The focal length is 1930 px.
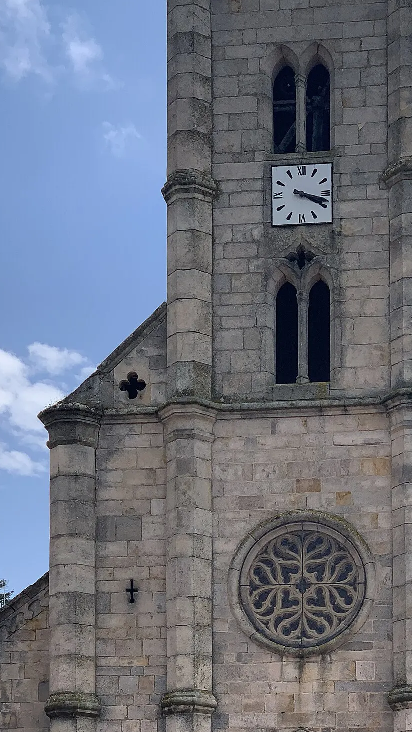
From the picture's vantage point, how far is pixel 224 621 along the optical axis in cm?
3170

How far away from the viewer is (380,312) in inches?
1262

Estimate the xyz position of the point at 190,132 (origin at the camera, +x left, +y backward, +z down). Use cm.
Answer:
(27, -3283, -398)

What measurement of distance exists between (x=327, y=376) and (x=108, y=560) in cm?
469

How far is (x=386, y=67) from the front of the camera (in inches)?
1292

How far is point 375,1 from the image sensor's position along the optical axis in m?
33.2

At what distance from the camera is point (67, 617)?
31.7 metres

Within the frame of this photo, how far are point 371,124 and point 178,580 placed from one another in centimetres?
830

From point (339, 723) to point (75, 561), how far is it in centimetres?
497

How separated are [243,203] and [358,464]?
16.0 ft

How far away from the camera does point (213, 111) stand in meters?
33.2

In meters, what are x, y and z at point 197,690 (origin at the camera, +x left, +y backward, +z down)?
(0.12, -31.02, 5.07)

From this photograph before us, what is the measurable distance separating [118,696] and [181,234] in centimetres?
756

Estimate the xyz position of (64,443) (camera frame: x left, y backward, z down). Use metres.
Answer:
(2.33, -32.41, 1.27)

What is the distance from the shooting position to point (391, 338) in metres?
31.8

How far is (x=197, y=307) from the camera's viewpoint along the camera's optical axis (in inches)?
1273

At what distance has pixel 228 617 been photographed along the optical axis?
104 ft

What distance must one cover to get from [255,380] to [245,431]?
86 cm
